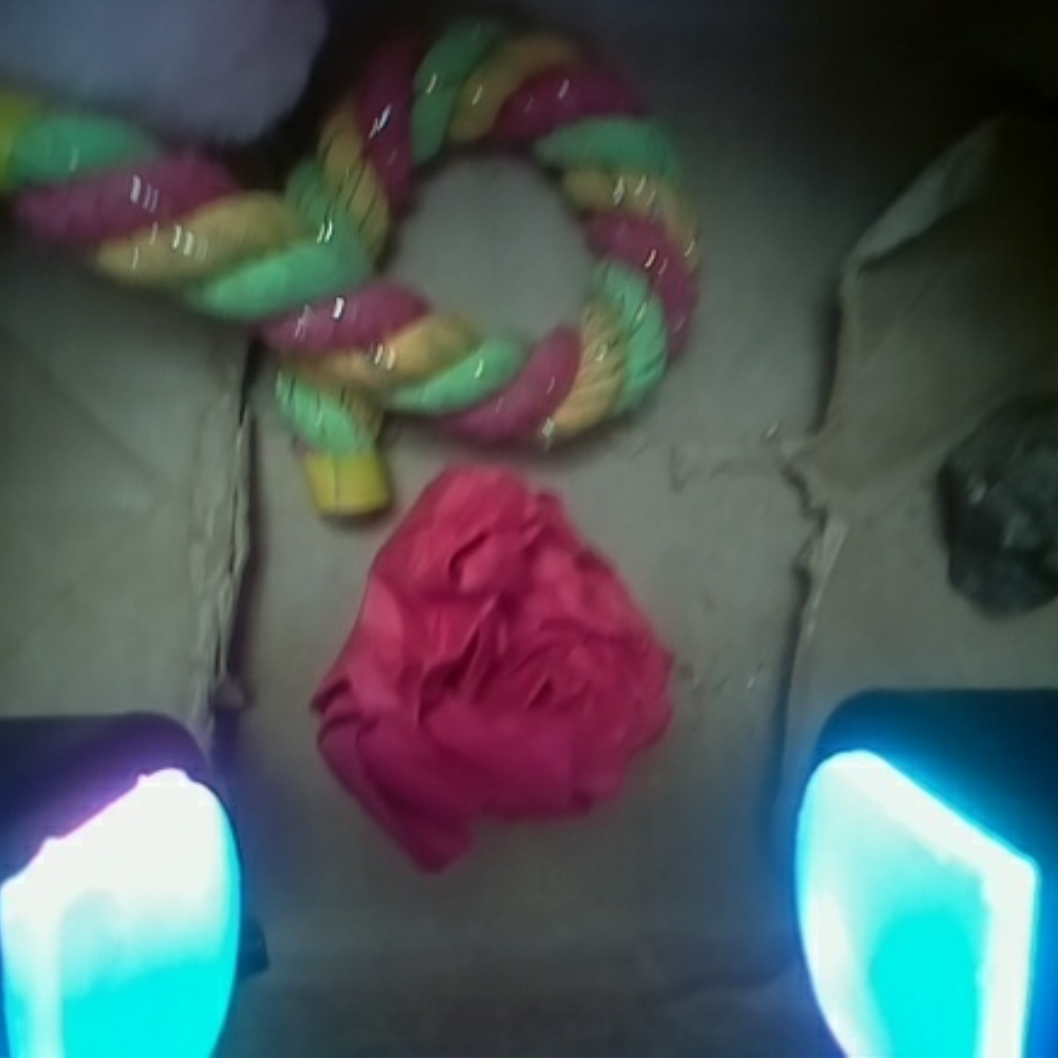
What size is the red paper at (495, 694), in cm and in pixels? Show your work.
Real size ≈ 4.6 cm
Opposite edges: (376, 559), (594, 805)
Size in pixels = √((594 - 376)² + (805 - 559)²) = 329 px
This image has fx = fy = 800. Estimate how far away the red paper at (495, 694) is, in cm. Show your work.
Depth = focal length × real size / size in pixels = 800 × 4.6 / 329 = 11.2 cm
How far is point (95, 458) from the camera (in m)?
0.134
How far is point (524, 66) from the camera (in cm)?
12.6
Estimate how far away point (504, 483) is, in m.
0.114
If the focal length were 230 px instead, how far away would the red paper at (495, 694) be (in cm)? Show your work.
Depth = focal length × real size / size in pixels = 230 × 4.6 / 329 = 3.2 cm
